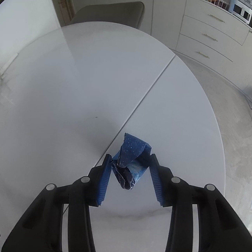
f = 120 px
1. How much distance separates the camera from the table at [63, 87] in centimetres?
19.5 cm
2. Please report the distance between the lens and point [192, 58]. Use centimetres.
127.1 cm
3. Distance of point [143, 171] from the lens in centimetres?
10.7 cm
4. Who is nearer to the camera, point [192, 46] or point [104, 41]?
point [104, 41]
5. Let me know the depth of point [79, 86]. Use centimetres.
19.1 cm
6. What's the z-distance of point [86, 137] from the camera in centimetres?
15.3 cm
